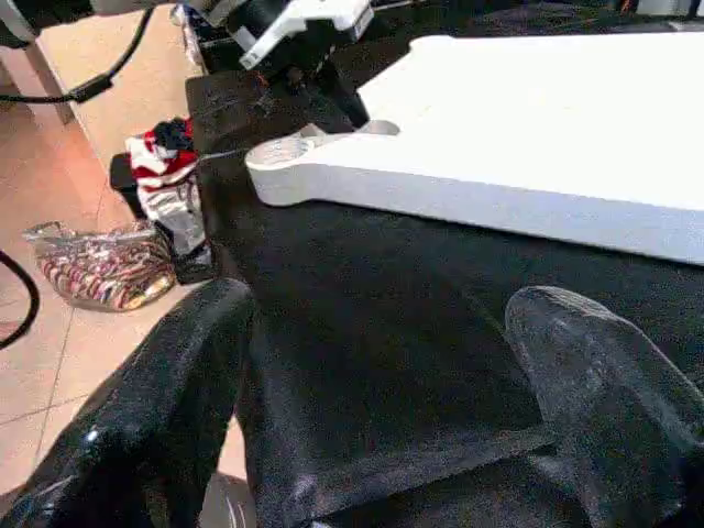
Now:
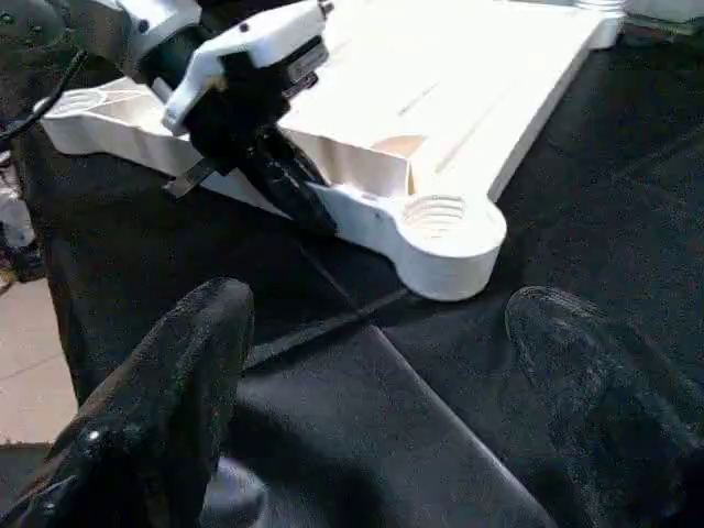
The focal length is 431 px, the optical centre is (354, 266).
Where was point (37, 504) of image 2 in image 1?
on the gripper
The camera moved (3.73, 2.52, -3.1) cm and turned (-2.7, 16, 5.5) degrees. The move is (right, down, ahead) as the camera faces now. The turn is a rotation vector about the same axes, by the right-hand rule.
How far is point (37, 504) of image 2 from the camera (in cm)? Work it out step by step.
Same point in image 1: it moves with the camera, so can't triangulate
Depth by eye ≈ 5.3 cm
